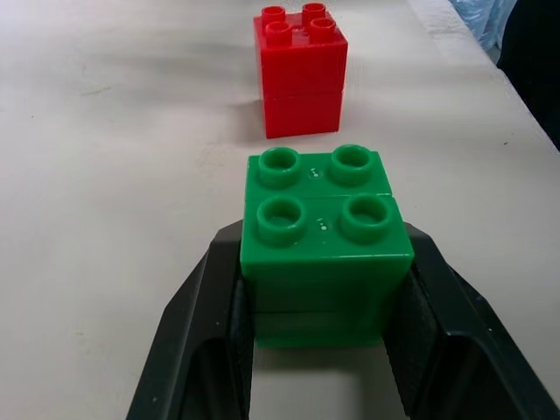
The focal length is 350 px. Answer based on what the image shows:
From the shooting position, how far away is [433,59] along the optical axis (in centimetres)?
18.7

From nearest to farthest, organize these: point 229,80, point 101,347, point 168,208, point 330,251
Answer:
point 330,251
point 101,347
point 168,208
point 229,80

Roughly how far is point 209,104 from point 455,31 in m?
0.162

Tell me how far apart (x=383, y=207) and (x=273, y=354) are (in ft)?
0.140

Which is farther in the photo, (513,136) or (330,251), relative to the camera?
(513,136)

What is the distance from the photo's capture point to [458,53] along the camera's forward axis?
19.2 centimetres

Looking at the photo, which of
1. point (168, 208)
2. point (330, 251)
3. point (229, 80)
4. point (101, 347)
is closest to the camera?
point (330, 251)

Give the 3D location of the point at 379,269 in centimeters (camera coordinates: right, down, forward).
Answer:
(1.9, 1.1, 6.6)

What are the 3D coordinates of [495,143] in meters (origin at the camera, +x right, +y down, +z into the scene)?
(0.087, -0.027, 0.139)

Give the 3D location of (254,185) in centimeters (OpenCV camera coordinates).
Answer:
(-0.6, -0.6, 7.9)

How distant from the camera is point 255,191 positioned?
7.8cm

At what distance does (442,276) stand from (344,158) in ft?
0.112

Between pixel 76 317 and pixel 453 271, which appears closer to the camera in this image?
pixel 453 271

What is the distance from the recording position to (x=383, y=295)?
7.2 centimetres

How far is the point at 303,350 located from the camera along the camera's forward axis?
0.267 ft

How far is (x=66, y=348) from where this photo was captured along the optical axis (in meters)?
0.089

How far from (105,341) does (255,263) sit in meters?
0.054

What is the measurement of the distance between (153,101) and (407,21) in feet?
0.555

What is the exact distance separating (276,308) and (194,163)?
0.080 meters

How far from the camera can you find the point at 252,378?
7.8 cm

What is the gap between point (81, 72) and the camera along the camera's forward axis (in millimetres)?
186

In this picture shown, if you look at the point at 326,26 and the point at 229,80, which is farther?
the point at 229,80

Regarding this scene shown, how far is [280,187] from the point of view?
78mm
